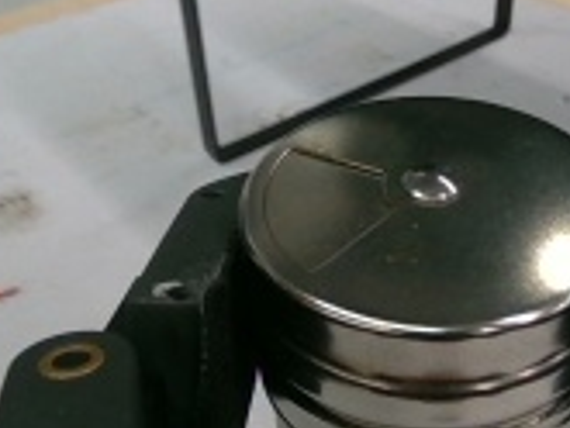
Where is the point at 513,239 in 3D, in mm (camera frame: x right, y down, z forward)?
(24, 3, 76)

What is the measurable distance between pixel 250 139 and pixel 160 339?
278 millimetres

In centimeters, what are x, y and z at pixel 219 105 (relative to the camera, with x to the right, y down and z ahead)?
(-3.2, -5.5, 38.2)

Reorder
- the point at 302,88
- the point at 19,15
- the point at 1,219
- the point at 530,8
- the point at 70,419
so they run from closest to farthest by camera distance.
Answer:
the point at 70,419, the point at 1,219, the point at 302,88, the point at 530,8, the point at 19,15

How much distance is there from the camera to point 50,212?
320 mm

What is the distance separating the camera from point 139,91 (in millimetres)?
398

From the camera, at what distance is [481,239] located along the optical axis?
7.6 centimetres

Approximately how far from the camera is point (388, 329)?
6.7cm

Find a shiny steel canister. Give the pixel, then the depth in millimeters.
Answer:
(430, 329), 67 millimeters

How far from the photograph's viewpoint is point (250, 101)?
15.03 inches

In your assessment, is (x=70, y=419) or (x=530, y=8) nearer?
(x=70, y=419)

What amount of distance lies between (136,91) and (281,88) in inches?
2.99

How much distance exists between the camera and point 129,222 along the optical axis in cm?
31.0

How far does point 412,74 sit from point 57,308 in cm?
21.7

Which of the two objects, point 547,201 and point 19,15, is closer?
point 547,201

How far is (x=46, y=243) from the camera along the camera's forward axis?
30.3 centimetres

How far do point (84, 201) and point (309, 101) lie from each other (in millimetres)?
122

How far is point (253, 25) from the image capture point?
45.6 cm
